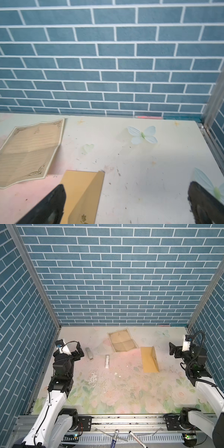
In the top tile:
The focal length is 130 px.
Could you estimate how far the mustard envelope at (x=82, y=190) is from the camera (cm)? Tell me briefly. Roughly 32 centimetres from the viewpoint.
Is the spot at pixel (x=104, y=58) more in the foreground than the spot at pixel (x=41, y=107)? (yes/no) yes
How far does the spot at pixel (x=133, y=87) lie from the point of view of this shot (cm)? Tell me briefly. I'd estimate 48 centimetres.
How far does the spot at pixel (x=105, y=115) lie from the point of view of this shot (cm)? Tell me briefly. 57 centimetres, roughly.
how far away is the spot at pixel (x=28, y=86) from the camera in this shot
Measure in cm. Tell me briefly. About 57 centimetres.
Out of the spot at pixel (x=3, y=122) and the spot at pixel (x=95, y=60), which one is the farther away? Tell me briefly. The farther one is the spot at pixel (x=3, y=122).
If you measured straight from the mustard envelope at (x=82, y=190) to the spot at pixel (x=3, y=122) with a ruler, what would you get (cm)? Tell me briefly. Somewhere around 47 centimetres.
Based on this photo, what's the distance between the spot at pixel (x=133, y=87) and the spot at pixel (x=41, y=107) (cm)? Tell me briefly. Looks like 43 centimetres.
